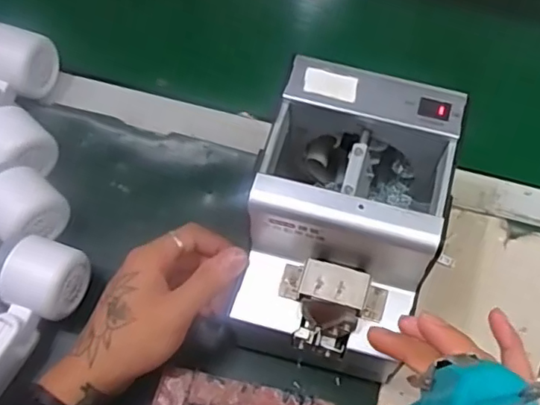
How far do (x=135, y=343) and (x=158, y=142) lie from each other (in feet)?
0.723

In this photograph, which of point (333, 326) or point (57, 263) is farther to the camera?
point (57, 263)

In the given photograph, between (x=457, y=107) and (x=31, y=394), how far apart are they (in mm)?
339

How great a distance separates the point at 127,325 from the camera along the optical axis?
0.395 meters

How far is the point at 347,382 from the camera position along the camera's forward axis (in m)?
0.448

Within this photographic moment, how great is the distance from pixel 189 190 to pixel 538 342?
32.7cm

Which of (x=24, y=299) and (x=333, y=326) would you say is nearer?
(x=333, y=326)

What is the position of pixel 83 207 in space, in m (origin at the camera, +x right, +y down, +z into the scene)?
(-0.160, 0.007, 0.524)

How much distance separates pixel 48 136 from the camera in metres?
0.521

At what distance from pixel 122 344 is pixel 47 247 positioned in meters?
0.108

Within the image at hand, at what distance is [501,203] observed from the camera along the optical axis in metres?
0.520

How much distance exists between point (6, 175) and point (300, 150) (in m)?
0.238

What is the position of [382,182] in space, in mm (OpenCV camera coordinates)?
(91, -15, 469)

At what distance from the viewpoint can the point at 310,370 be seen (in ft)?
1.488

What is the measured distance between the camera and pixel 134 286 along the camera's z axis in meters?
0.407

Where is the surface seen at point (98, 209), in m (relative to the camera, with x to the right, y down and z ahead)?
(-0.147, 0.009, 0.523)

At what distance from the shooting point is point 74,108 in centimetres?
57.7

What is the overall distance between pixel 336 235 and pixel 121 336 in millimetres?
163

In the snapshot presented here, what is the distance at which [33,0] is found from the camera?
0.926 m

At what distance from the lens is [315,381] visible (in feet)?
1.478

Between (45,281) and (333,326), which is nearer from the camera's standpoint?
(333,326)
